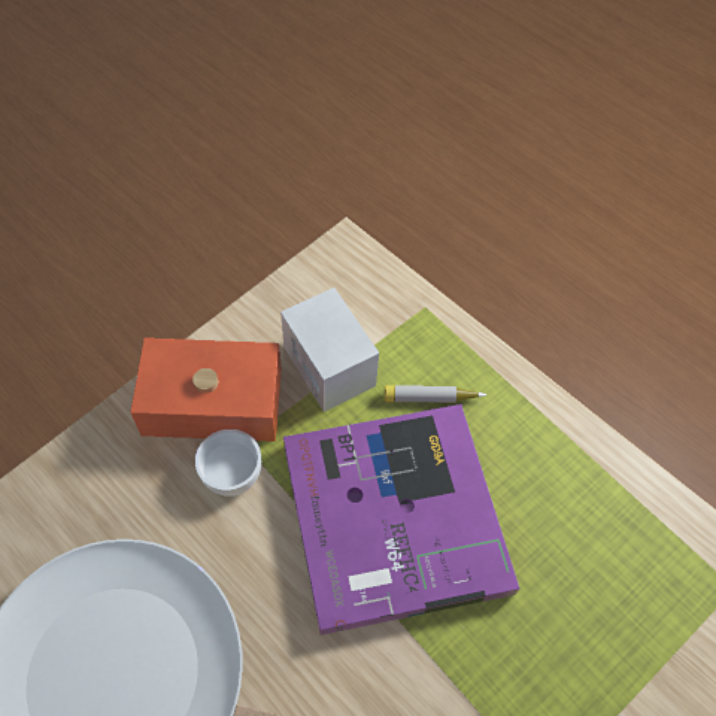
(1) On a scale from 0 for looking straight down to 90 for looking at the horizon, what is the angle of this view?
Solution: About 31°.
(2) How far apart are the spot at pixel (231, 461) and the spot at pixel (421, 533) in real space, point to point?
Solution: About 20 cm.
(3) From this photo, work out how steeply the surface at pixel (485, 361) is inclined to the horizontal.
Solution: About 4°.
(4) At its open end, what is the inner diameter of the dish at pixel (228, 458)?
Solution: About 6 cm.
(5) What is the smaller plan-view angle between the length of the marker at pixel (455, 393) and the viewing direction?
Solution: About 87°.
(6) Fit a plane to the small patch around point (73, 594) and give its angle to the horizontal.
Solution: About 16°.
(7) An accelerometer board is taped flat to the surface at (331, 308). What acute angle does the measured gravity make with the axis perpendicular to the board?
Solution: About 0°.
